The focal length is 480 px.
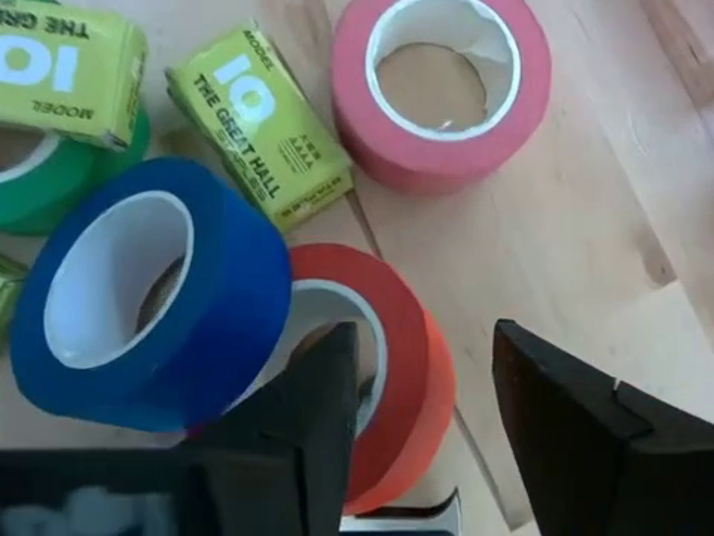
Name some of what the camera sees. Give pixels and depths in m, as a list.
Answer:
- pink roll (436,90): 0.155 m
- red-orange roll (400,358): 0.104 m
- blue tape roll (140,298): 0.133 m

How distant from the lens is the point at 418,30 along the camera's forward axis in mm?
149

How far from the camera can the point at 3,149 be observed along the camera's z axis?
144mm

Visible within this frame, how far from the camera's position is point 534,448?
8.2 cm

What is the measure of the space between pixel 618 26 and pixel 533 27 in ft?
0.171

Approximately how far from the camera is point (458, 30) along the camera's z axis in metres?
0.146

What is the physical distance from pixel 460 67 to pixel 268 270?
0.324 ft

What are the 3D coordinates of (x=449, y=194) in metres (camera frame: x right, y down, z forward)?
(0.030, -0.023, 0.152)

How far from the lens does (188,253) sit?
0.326 ft

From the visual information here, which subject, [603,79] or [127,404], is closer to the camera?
[127,404]

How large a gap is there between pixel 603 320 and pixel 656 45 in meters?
0.097

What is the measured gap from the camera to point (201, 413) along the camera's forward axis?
10.0 cm

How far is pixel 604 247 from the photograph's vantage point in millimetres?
154

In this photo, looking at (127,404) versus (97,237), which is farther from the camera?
(97,237)

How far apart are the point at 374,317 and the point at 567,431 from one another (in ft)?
0.161

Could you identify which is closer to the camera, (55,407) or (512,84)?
(55,407)

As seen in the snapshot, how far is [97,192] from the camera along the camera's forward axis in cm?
12.3

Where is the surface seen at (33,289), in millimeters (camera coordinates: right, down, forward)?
(-74, 5, 115)
